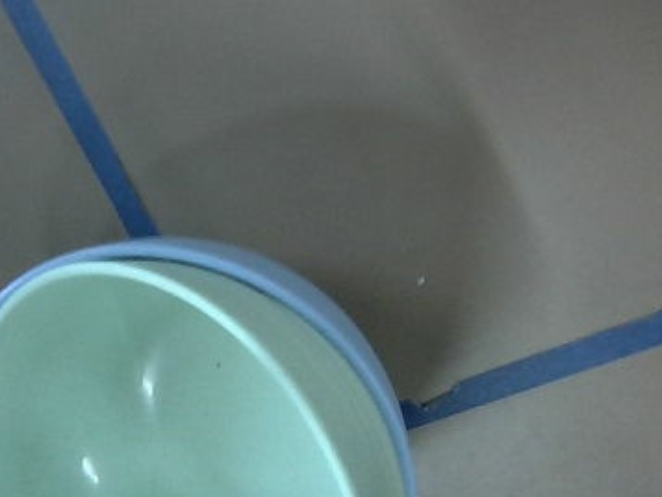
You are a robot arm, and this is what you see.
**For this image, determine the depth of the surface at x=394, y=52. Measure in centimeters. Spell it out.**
Twenty-four centimetres.

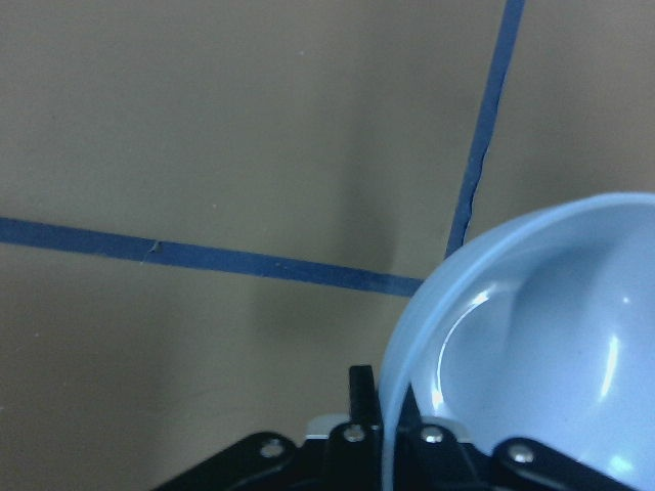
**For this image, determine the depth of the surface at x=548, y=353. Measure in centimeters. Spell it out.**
Eighteen centimetres.

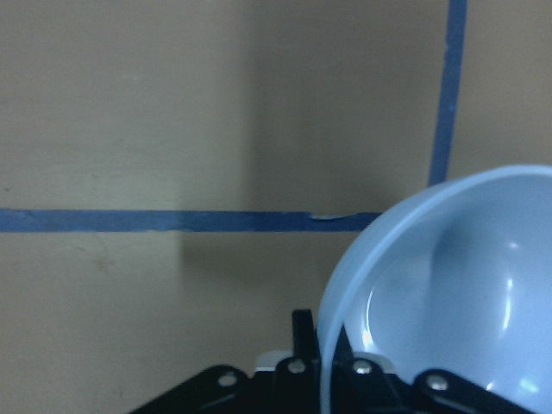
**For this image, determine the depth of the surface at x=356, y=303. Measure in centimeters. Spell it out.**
Seventeen centimetres.

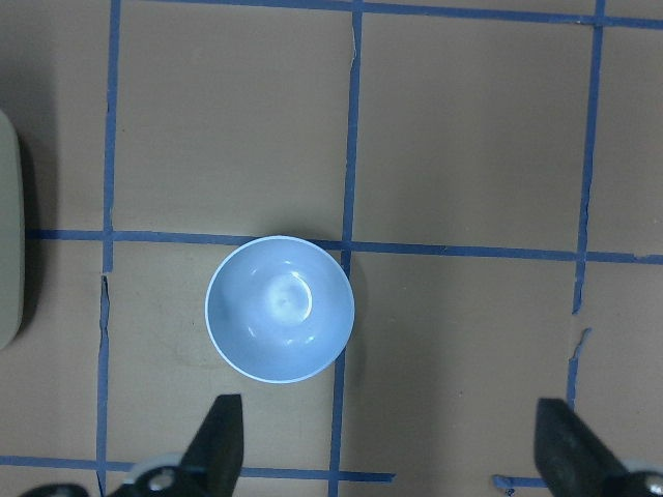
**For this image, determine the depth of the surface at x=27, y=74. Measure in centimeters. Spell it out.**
Forty-eight centimetres.

